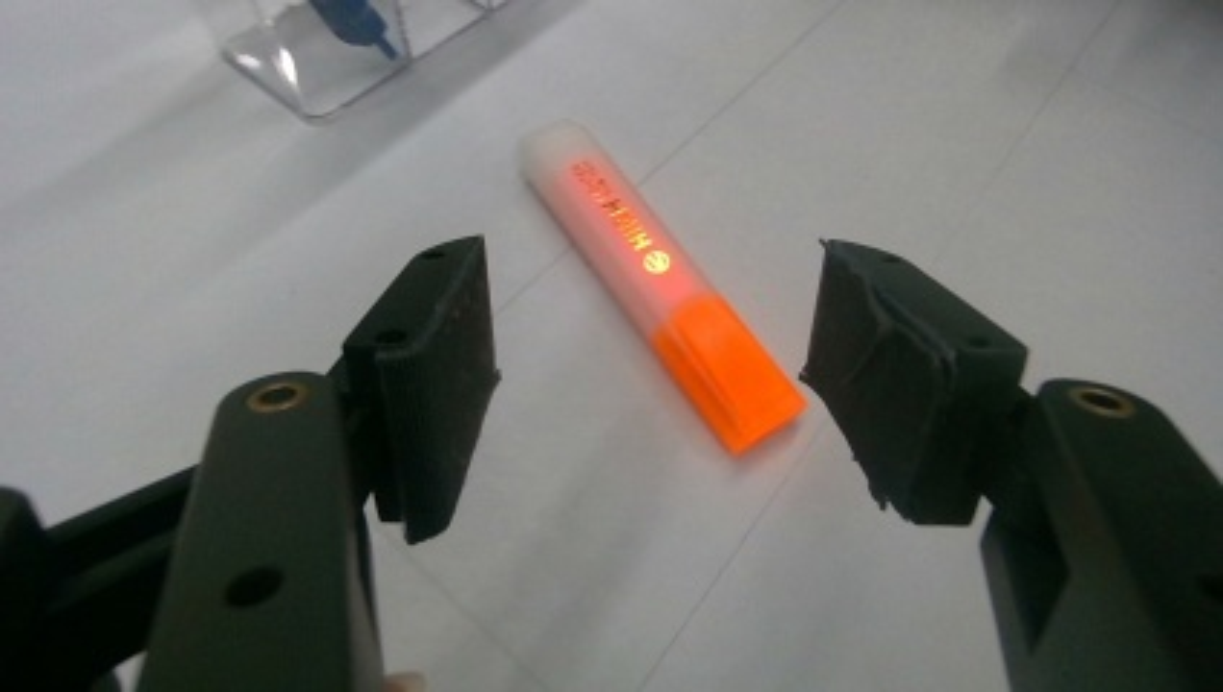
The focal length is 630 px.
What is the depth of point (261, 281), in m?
0.183
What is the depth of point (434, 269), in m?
0.097
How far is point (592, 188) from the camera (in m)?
0.189
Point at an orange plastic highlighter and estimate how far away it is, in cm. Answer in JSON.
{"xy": [656, 284], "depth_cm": 17.6}
